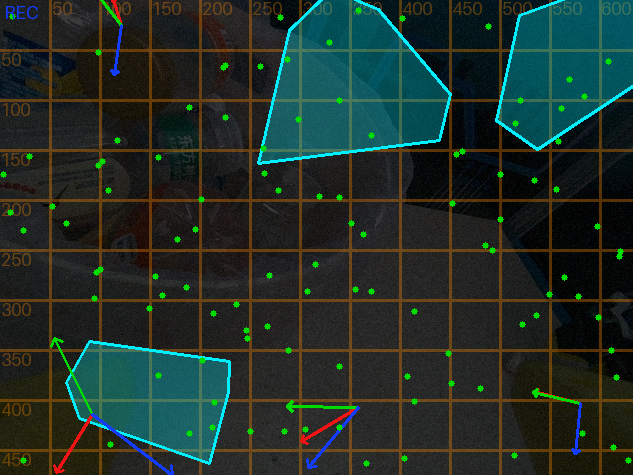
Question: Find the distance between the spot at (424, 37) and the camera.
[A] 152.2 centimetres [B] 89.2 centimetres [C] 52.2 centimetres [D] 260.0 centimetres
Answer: [C] 52.2 centimetres

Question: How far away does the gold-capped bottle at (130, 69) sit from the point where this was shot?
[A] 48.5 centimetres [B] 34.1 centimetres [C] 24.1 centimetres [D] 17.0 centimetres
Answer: [D] 17.0 centimetres

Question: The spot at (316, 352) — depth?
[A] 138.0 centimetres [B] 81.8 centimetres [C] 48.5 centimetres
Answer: [C] 48.5 centimetres

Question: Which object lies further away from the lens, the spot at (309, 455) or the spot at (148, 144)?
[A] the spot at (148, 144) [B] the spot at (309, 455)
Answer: [B] the spot at (309, 455)

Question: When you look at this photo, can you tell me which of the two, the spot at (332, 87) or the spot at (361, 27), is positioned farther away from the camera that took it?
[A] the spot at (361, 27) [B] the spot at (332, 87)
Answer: [A] the spot at (361, 27)

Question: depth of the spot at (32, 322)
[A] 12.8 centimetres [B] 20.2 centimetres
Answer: [A] 12.8 centimetres

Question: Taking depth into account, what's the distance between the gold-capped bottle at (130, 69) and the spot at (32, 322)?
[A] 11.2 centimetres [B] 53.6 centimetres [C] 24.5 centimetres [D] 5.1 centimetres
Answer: [A] 11.2 centimetres

